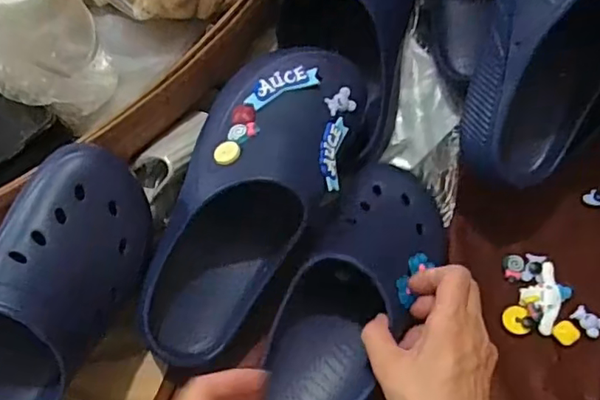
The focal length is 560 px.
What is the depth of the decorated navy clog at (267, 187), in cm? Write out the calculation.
Edge pixels: (311, 46), (191, 368)
Real size ≈ 28.8 cm
Size in the image = √((311 − 191)² + (368 − 46)²) = 344 px
Distance = focal length × real size ÷ size in the image = 560 × 28.8 ÷ 344 = 46.9 cm
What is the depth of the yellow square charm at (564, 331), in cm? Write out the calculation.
Edge pixels: (556, 323), (575, 342)
Real size ≈ 2.2 cm
Size in the image = √((575 − 556)² + (342 − 323)²) = 27 px
Distance = focal length × real size ÷ size in the image = 560 × 2.2 ÷ 27 = 45.6 cm
